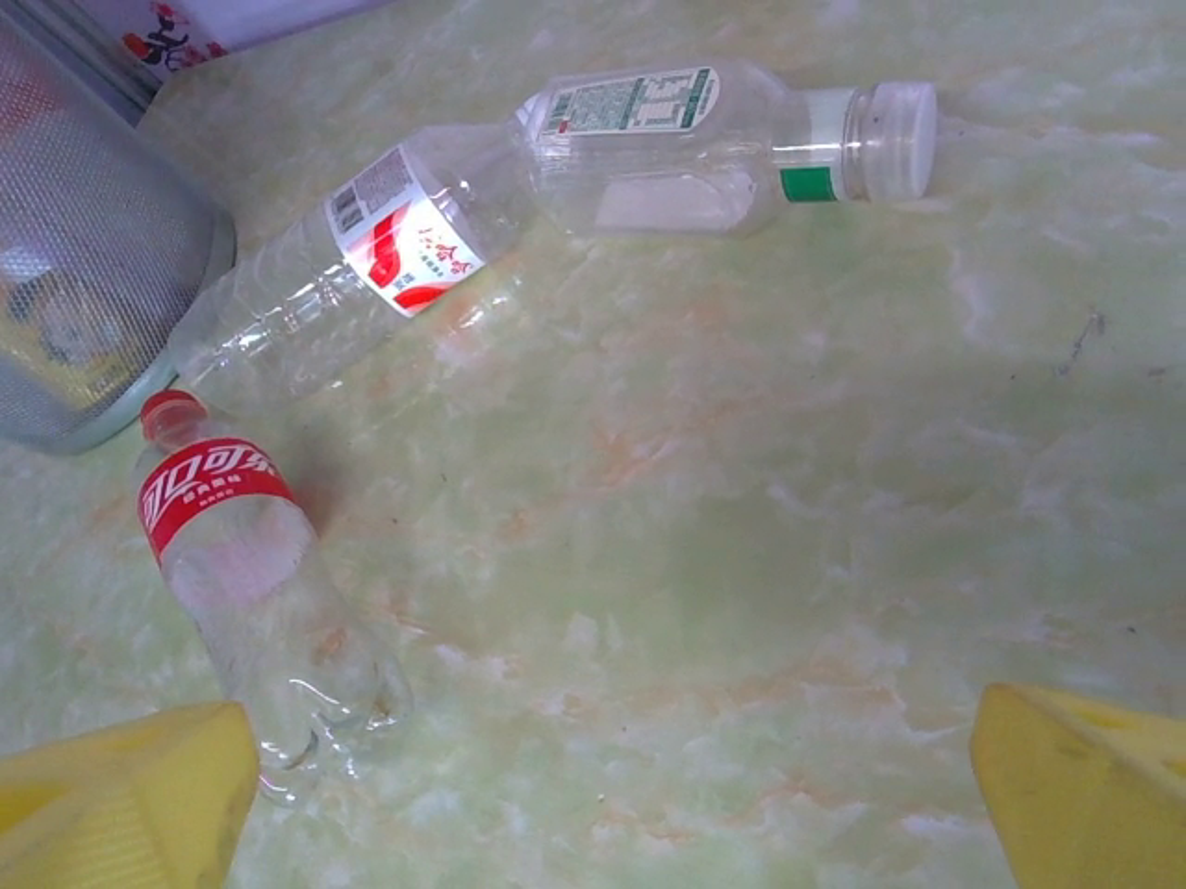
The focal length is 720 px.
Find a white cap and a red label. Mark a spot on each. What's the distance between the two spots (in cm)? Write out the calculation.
White cap: pixel (899, 121), depth ≈ 24.6 cm
Red label: pixel (215, 471), depth ≈ 31.3 cm
Offset across the image ≈ 29.7 cm
Depth offset = 31.3 - 24.6 = 6.7 cm
Straight-line distance = sqrt(offset across the image^2 + depth offset^2) = sqrt(29.7^2 + 6.7^2) = 30.4 cm
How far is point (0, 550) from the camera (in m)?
0.461
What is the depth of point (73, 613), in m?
0.403
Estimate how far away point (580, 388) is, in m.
0.315
